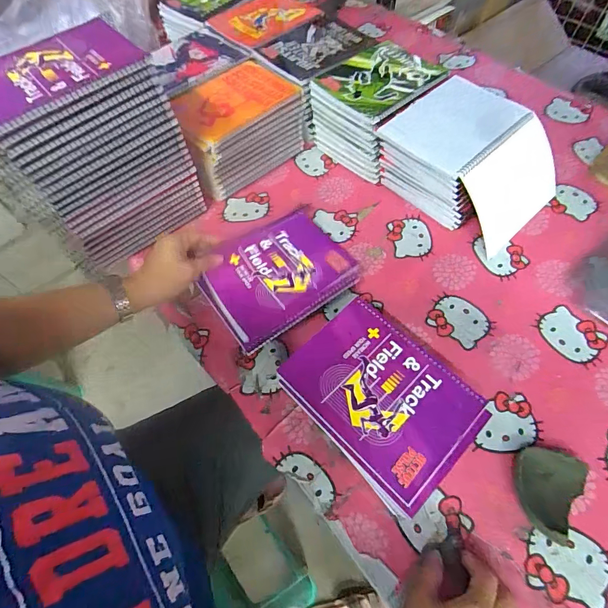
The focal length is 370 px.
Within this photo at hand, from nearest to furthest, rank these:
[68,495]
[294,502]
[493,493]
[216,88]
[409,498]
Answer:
[68,495] < [409,498] < [493,493] < [216,88] < [294,502]

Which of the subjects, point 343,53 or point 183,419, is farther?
point 343,53

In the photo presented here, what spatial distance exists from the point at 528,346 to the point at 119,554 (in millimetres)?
515

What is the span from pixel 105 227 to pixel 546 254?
0.675 metres

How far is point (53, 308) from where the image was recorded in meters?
0.401

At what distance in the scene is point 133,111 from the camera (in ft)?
1.575

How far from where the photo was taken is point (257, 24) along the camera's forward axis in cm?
76.6

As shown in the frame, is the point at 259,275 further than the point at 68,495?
Yes

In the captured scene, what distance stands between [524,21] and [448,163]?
1.373 meters

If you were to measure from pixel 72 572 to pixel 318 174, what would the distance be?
65.6 cm

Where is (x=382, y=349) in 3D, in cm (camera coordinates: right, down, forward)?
(9.6, 5.6, 45.2)

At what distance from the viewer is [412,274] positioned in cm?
57.8

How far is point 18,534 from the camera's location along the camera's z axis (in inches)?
7.34

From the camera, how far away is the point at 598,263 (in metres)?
0.555

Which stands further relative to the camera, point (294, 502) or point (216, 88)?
point (294, 502)

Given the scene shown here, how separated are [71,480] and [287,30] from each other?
0.827 m

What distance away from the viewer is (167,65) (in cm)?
69.2

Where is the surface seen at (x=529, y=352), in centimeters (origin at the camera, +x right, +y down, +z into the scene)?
(30.7, 6.6, 50.4)

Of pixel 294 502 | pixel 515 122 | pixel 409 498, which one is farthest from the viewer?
pixel 294 502

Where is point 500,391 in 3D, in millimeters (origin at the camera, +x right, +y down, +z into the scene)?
(254, 113, 480)

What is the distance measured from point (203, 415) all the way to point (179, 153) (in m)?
0.399

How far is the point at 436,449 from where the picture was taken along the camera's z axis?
394 mm

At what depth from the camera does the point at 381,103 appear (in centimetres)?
61.2
